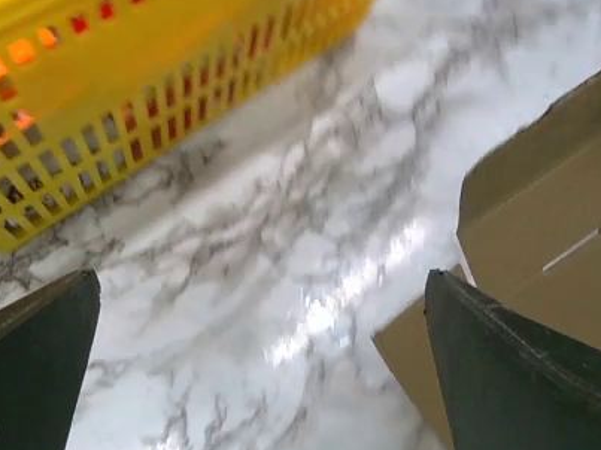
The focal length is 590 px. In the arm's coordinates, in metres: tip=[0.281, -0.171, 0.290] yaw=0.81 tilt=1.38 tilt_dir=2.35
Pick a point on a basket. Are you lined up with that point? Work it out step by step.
Basket: at (9, 106)
Where the gripper would land if lowered vertically: (226, 439)
Offset right in the picture ≈ -0.120 m
Offset up in the picture ≈ 0.134 m
Picture right, in the arm's axes = (cos(yaw), sin(yaw)) = (cos(0.81), sin(0.81)) = (0.689, 0.724)
Picture up, in the arm's axes = (-sin(yaw), cos(yaw)) = (-0.724, 0.689)
Move = offset right × picture right + offset up × picture up = -0.120 × (0.689, 0.724) + 0.134 × (-0.724, 0.689) = (-0.180, 0.005) m
New position = tip + move = (0.281, -0.171) + (-0.180, 0.005) = (0.101, -0.166) m
Length of the move = √((-0.180)² + 0.005²) = 0.180 m
Lined up (within 0.02 m)? 0.180 ≥ 0.02, so no
